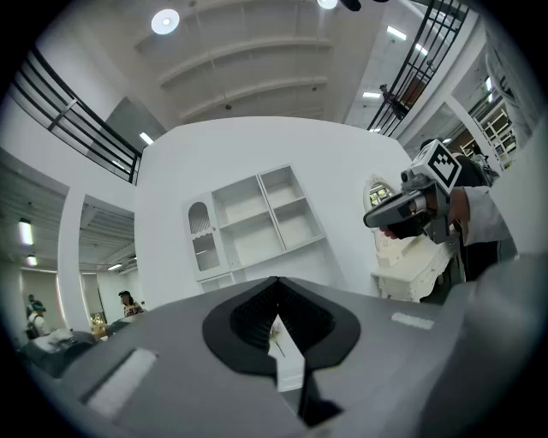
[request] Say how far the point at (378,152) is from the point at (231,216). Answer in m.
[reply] 1.944 meters
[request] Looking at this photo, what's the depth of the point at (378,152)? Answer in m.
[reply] 1.314 meters
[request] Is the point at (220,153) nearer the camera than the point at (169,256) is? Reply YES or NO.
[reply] NO
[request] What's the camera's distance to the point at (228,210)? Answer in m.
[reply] 1.178 meters
